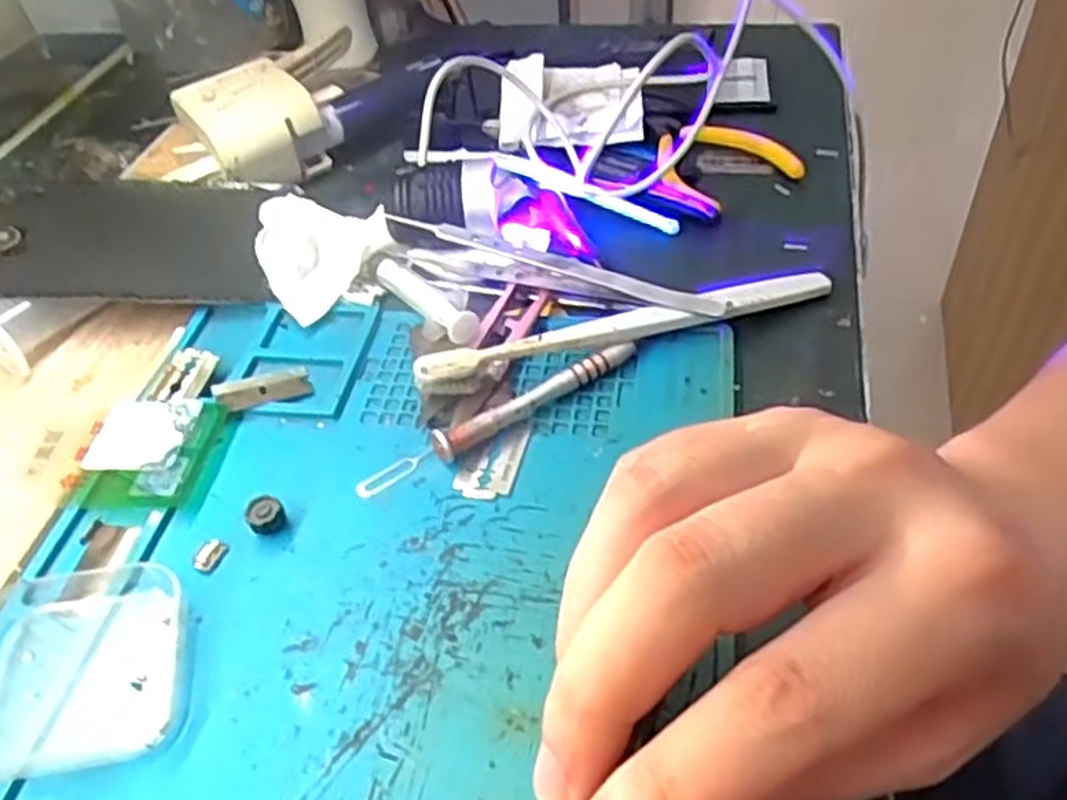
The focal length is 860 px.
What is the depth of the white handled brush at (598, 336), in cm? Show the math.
Opposite edges: (415, 378), (832, 286)
True size parallel to the image plane ≈ 17.9 cm
Size in the image = √((832 − 415)² + (378 − 286)²) = 427 px
Distance from the camera = focal length × true size / size in the image = 860 × 17.9 / 427 = 36.1 cm
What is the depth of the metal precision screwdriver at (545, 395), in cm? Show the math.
Opposite edges: (433, 450), (635, 353)
True size parallel to the image plane ≈ 9.0 cm
Size in the image = √((635 − 433)² + (450 − 353)²) = 224 px
Distance from the camera = focal length × true size / size in the image = 860 × 9.0 / 224 = 34.6 cm
